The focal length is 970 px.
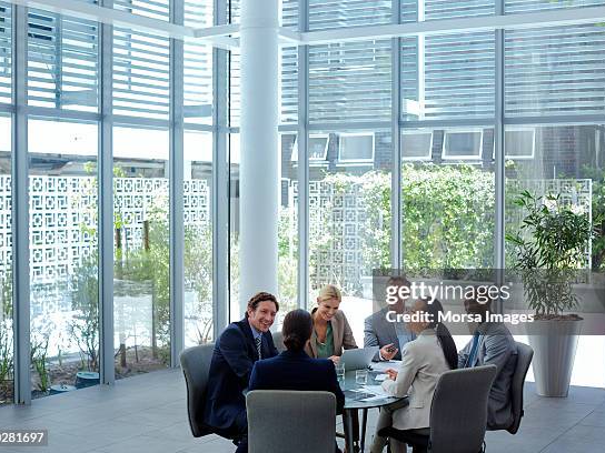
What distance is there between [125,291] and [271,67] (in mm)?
2792

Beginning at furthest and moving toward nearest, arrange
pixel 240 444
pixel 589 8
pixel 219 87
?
pixel 219 87, pixel 589 8, pixel 240 444

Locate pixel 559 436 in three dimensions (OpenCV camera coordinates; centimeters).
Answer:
(199, 163, 751)

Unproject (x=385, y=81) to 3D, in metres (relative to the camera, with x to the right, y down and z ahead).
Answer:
(0.88, -1.54, 10.32)

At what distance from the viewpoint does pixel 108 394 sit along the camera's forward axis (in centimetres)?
919

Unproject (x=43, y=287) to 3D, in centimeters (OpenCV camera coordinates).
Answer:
(-239, 56, 902)

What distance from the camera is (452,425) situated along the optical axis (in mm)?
5496

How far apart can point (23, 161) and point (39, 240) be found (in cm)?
78

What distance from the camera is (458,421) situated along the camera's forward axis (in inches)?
217

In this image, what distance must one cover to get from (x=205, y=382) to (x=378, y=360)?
1.47 meters

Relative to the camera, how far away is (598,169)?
9466 mm

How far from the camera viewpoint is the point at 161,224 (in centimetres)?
1033

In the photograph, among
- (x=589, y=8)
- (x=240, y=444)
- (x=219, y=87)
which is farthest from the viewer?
(x=219, y=87)

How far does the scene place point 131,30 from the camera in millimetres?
9829

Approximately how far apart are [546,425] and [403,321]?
1.66 meters

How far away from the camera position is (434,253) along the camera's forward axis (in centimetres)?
1015

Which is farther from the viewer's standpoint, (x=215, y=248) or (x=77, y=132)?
(x=215, y=248)

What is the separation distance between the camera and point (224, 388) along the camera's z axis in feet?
19.1

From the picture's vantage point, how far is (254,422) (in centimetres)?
507

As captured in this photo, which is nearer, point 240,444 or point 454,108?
point 240,444

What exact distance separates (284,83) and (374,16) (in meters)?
1.28

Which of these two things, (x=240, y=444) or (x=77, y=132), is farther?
(x=77, y=132)

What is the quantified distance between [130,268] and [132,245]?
23 centimetres
